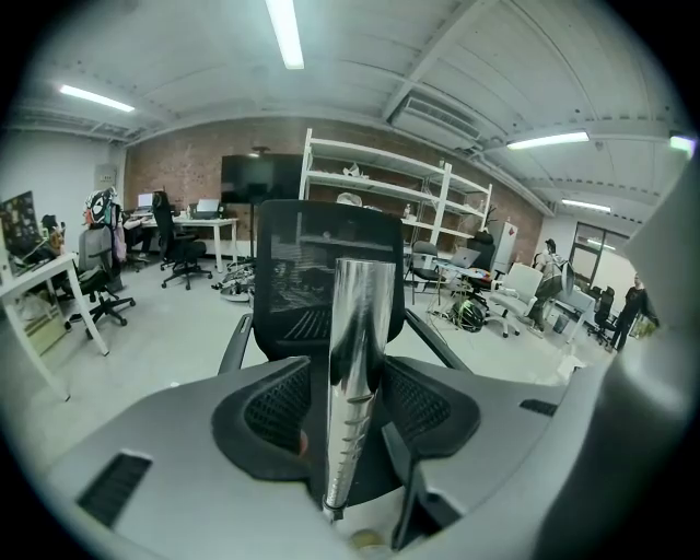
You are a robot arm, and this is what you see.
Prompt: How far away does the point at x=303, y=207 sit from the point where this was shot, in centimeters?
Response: 49.6 centimeters

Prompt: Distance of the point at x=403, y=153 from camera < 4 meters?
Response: yes

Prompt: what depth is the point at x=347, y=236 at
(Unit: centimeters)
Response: 53.7 centimeters

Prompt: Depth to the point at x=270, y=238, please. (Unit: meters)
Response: 0.459 meters

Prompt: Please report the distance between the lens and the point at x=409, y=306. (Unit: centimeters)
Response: 208.4 centimeters

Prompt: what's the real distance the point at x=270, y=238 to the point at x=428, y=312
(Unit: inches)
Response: 80.7 inches

